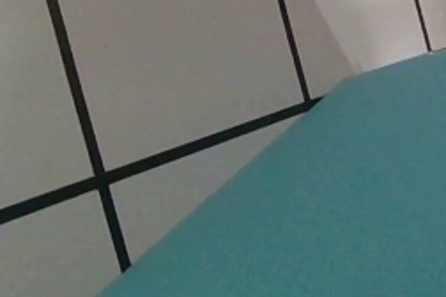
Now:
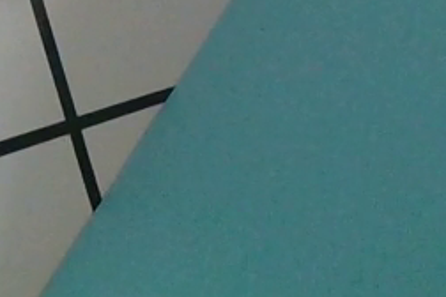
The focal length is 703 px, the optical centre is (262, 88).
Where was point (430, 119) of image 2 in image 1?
[443, 183]
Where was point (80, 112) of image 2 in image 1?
[108, 167]
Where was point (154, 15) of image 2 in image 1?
[175, 74]
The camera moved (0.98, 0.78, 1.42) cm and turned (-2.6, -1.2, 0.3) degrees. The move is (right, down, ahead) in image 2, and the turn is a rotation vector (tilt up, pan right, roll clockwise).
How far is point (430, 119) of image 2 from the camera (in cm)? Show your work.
In image 1: (443, 183)
Lens distortion: small
Without the rotation = (443, 183) rotated by (2.6, 1.2, -0.3) degrees = (458, 150)
Parallax in y = 150 − 119 = 31 px
Pixels from centre = 150 − 88 = 62 px
Depth = (focal length × move down − pixels from centre × move ahead) ÷ parallax = (703 × 0.78 − 62 × 1.42) ÷ 31 = (548.34 − 88.04) ÷ 31 = 460.3 ÷ 31 = 14.8 cm
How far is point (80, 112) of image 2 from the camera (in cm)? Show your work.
In image 1: (108, 167)
Lens distortion: small
Without the rotation = (108, 167) rotated by (2.6, 1.2, -0.3) degrees = (124, 135)
Parallax in x = 124 − 80 = 44 px
Pixels from centre = 124 − 262 = -138 px
Depth = (focal length × move right − pixels from centre × move ahead) ÷ parallax = (703 × 0.98 − (-138) × 1.42) ÷ 44 = (688.94 − (-195.96)) ÷ 44 = 884.9 ÷ 44 = 20.1 cm
